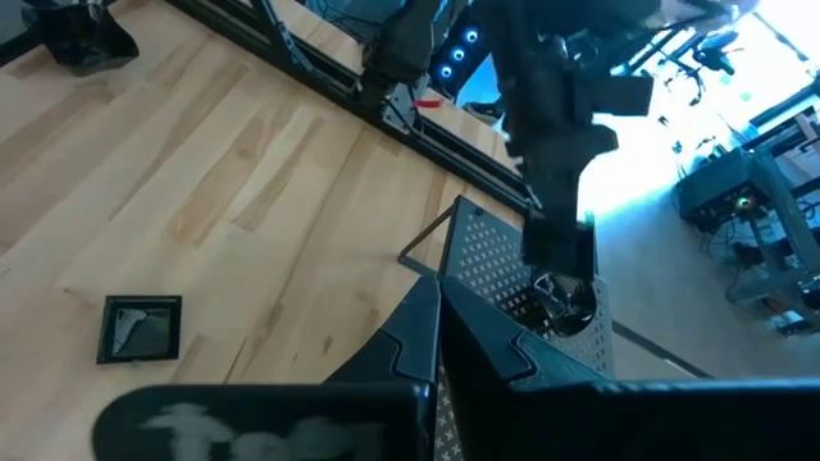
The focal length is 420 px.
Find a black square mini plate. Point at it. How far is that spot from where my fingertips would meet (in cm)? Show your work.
Where the fingertips would meet: pixel (448, 299), depth: about 10.9 cm
Black square mini plate: pixel (141, 318), depth: about 38.8 cm
Forward = object depth - fingertip depth = 38.8 - 10.9 = 27.9 cm
Right of the fingertips: about -26.0 cm
Down from the fingertips: about 6.6 cm
Straight-line distance = sqrt(forward^2 + right^2 + down^2) = sqrt(27.9^2 + (-26.0)^2 + 6.6^2) = 38.7 cm
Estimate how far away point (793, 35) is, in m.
3.50
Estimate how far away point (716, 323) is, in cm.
272.3
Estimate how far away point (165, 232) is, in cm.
44.6
